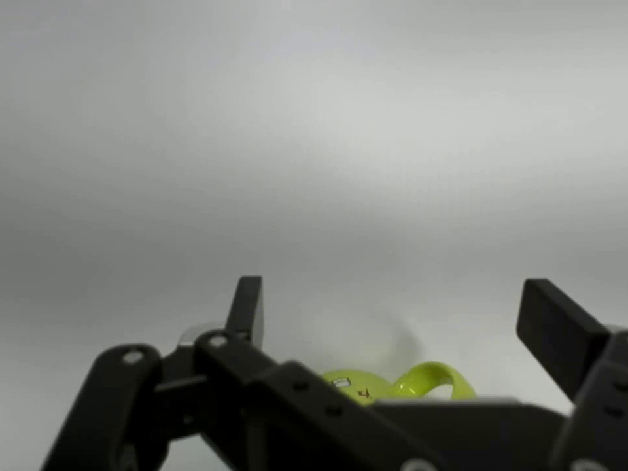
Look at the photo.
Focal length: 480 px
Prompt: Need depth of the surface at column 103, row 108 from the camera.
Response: 28.4 cm.

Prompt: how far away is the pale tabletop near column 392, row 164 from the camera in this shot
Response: 29.3 cm.

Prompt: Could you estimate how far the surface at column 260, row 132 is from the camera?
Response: 28.8 cm.

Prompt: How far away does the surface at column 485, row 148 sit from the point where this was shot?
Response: 29.4 cm.

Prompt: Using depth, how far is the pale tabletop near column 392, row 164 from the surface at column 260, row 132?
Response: 8.2 cm.

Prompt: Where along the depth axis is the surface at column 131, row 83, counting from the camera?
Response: 28.3 cm.

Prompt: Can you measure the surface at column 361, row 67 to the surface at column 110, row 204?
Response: 17.2 cm.

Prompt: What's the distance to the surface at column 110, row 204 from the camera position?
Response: 28.9 cm.

